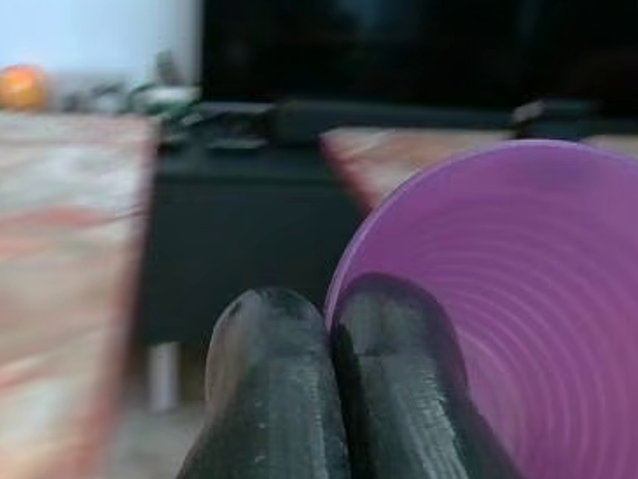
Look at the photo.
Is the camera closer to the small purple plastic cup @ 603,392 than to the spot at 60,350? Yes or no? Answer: yes
